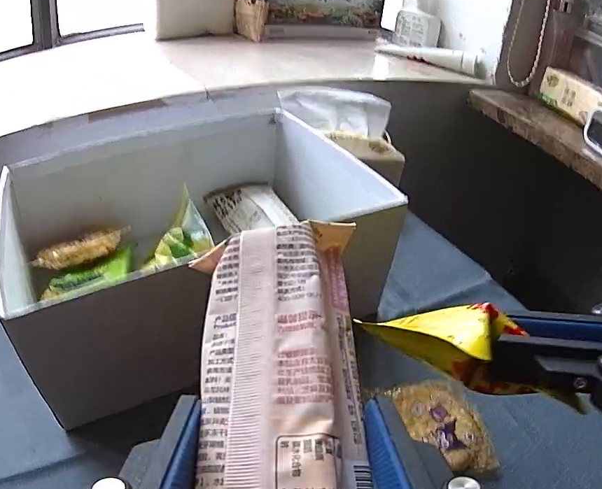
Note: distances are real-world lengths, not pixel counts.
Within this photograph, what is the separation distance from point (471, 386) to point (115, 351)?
0.205 meters

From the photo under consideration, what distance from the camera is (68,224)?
38.3cm

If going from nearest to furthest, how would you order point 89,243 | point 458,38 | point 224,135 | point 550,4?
point 89,243
point 224,135
point 550,4
point 458,38

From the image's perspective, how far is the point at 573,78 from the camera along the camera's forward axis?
0.651 meters

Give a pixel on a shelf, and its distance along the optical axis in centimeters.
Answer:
(575,146), 55.7 centimeters

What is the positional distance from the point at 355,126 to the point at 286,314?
40.3cm

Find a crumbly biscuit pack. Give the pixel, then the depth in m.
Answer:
(448, 427), 0.277 m

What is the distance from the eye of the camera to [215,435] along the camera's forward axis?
0.336 ft

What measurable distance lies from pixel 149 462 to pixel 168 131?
0.364 meters

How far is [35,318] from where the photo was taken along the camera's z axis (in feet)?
0.653

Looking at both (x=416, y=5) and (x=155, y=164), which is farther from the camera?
(x=416, y=5)

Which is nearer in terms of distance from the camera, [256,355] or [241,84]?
[256,355]

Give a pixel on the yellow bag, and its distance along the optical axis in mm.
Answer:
(442, 338), 157 mm

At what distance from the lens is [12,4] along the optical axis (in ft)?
2.227

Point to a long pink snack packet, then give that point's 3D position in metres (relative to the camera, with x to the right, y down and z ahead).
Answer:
(281, 411), at (-0.005, 0.043, 0.104)

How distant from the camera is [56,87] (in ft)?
1.631

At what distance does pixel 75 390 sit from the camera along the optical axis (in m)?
0.243

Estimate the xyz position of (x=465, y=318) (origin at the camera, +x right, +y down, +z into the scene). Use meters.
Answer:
(0.065, 0.028, 0.158)

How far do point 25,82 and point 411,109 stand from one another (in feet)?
1.998

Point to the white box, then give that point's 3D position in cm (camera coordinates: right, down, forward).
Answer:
(99,349), at (-12.3, 6.2, 23.7)

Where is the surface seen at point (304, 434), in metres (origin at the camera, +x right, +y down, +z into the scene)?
(0.001, 0.047, 0.098)

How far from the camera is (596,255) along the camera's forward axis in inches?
41.95
